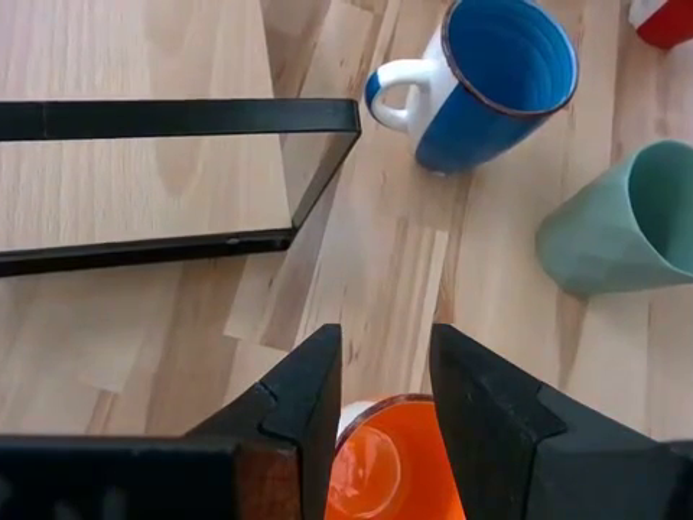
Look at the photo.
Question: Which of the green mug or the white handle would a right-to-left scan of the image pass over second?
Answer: The white handle.

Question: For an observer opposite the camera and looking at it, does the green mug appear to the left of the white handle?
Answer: Yes.

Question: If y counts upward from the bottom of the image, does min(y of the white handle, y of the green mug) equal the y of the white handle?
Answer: No.

